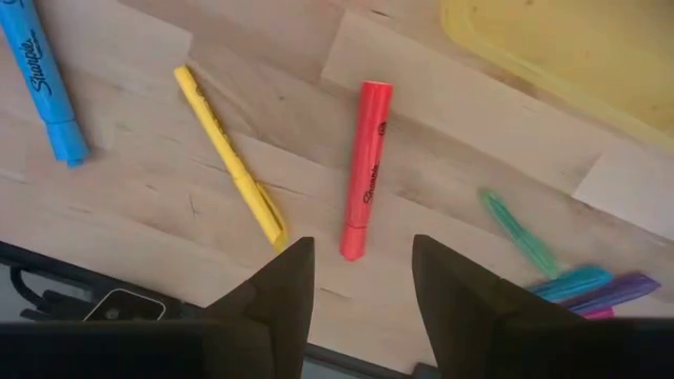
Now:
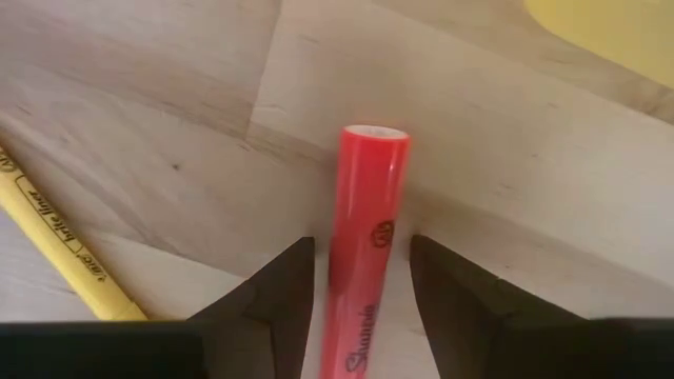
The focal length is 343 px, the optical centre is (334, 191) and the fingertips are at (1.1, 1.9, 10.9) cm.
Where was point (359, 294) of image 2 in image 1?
[370, 158]
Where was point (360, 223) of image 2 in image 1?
[373, 123]
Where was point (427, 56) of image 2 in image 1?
[402, 50]
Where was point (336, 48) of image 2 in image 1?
[362, 44]
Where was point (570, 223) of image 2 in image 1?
[463, 131]
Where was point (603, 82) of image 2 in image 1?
[477, 66]
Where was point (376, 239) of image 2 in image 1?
[380, 131]
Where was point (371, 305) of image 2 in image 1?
[376, 165]
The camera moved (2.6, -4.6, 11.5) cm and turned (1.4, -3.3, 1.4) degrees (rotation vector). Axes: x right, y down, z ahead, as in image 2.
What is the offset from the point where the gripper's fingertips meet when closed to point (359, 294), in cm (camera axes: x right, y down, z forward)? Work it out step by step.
Match in image 1: (370, 158)
Lens distortion: small
With the camera's turn undone = (370, 158) rotated by (-1.4, 3.3, -1.4) degrees = (389, 165)
Shift in y = 165 - 294 = -129 px
Pixels from centre = 165 - 191 = -26 px
Depth = (focal length * move down - pixels from centre * move ahead) / shift = (343 * (-4.6) - (-26) * 11.5) / (-129) = (-1577.8 - (-299)) / (-129) = -1278.8 / (-129) = 9.9 cm
Right of the camera = (x - centre x) * depth / focal length = (359 - 334) * 9.9 / 343 = 0.7 cm
Down from the camera = (y - centre y) * depth / focal length = (294 - 191) * 9.9 / 343 = 3.0 cm
From the fingertips = (right, down, depth) - fingertips = (0.7, 3.0, 9.9) - (1.1, 1.9, 10.9) = (-0.4, 1.1, -1.0) cm
If I closed now, would that point be between the fingertips? yes
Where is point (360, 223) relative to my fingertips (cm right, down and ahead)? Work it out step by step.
Match in image 1: (373, 123)
Lens distortion: small
With the camera's turn undone = (373, 123) rotated by (-1.4, 3.3, -1.4) degrees = (391, 130)
Shift in y = 130 - 223 = -93 px
Pixels from centre = 130 - 191 = -61 px
Depth = (focal length * move down - pixels from centre * move ahead) / shift = (343 * (-4.6) - (-61) * 11.5) / (-93) = (-1577.8 - (-701.5)) / (-93) = -876.3 / (-93) = 9.4 cm
Right of the camera = (x - centre x) * depth / focal length = (360 - 334) * 9.4 / 343 = 0.7 cm
Down from the camera = (y - centre y) * depth / focal length = (223 - 191) * 9.4 / 343 = 0.9 cm
From the fingertips = (right, down, depth) - fingertips = (0.7, 0.9, 9.4) - (1.1, 1.9, 10.9) = (-0.4, -1.0, -1.5) cm
If I closed now, would that point be between the fingertips? maybe
